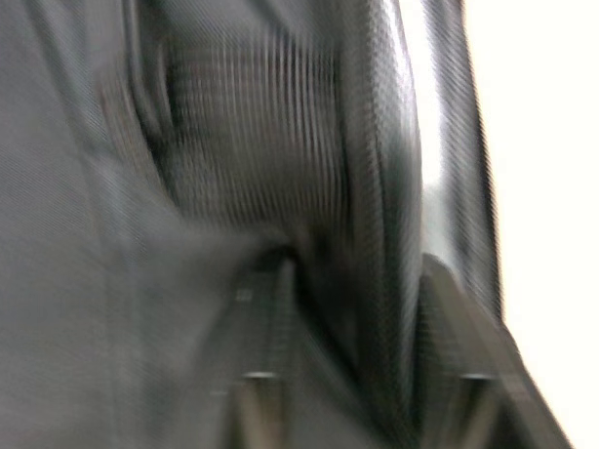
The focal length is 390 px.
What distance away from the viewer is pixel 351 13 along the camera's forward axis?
0.198ft

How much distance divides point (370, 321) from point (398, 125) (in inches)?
1.37

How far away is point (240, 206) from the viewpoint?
81 millimetres

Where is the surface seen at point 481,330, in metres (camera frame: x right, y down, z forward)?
(0.029, 0.017, 0.061)

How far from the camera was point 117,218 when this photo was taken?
0.091 meters

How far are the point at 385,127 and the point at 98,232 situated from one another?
0.074 meters

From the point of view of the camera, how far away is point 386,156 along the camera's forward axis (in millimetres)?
64

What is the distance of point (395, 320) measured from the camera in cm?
6.7

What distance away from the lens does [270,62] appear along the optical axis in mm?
67

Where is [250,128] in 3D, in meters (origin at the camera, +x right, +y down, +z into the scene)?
(-0.009, -0.018, 0.071)

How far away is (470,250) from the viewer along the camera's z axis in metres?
0.086

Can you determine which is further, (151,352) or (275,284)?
(151,352)

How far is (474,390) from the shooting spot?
5.7 cm

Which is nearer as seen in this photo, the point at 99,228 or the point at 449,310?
the point at 449,310

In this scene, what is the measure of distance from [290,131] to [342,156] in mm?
10

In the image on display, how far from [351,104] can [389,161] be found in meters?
0.011

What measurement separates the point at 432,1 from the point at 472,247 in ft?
0.167

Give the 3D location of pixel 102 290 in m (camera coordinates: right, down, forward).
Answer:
(-0.048, 0.016, 0.095)

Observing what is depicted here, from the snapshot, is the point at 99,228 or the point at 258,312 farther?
the point at 99,228

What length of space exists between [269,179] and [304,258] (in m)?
0.017

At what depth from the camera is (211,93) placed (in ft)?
0.237
